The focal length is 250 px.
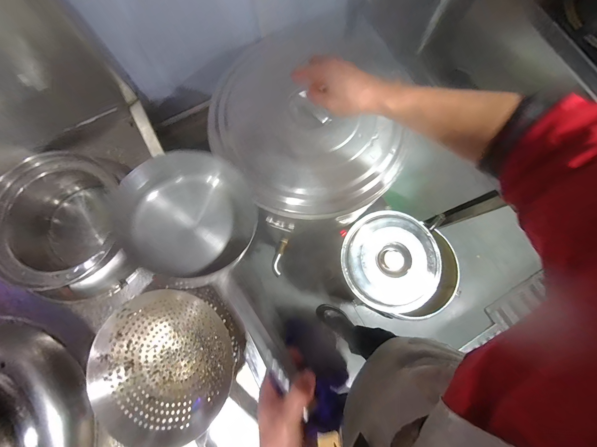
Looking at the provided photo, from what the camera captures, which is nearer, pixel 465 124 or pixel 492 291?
pixel 465 124

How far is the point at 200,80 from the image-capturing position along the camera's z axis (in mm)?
854

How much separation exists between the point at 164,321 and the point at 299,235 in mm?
794

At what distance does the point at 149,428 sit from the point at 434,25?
111.9cm

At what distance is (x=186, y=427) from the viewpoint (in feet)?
1.664

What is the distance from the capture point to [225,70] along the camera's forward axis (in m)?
0.857

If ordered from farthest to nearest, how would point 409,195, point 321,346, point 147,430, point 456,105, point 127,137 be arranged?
point 321,346 > point 409,195 > point 127,137 > point 147,430 > point 456,105

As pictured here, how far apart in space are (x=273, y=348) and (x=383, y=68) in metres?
0.867

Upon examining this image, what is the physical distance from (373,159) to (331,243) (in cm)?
73.3

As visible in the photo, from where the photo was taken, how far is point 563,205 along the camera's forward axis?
9.69 inches

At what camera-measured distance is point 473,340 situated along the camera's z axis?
53.66 inches

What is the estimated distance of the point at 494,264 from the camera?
1.408 m

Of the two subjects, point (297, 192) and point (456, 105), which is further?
point (297, 192)

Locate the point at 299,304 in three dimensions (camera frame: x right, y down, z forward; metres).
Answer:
(0.004, 0.427, 1.338)

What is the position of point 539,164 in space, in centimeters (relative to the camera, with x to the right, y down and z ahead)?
(25.8, -6.3, 27.1)

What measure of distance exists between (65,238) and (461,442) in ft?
2.946

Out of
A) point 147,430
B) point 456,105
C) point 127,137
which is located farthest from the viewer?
point 127,137

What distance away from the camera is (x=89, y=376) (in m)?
0.516

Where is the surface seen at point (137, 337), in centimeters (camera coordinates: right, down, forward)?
(-36.3, 25.6, 57.2)

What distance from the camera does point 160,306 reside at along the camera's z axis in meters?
0.567

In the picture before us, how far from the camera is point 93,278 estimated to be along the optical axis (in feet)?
1.995

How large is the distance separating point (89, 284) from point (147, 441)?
0.360 metres
